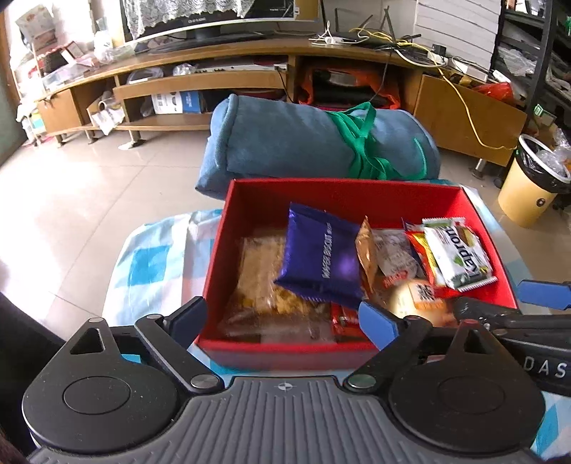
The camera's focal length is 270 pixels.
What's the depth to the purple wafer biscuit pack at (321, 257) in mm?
225
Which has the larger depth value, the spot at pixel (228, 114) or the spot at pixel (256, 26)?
spot at pixel (256, 26)
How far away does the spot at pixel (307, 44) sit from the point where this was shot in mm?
659
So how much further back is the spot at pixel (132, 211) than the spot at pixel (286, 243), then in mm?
506
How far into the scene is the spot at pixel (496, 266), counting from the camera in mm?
205
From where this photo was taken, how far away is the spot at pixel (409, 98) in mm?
730
